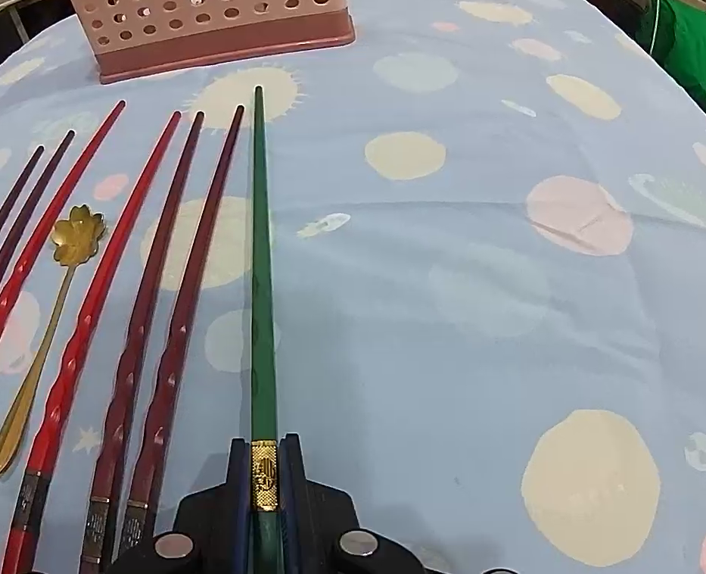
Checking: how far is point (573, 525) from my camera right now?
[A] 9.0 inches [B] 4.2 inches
[B] 4.2 inches
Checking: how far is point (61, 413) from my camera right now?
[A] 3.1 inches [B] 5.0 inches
[B] 5.0 inches
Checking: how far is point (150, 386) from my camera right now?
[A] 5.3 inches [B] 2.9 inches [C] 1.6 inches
[A] 5.3 inches
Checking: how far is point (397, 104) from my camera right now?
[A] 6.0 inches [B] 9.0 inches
[B] 9.0 inches
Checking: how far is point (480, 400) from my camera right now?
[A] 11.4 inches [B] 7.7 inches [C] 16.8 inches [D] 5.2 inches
[D] 5.2 inches
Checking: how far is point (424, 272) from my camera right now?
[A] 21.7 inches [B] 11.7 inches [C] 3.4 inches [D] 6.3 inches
[D] 6.3 inches
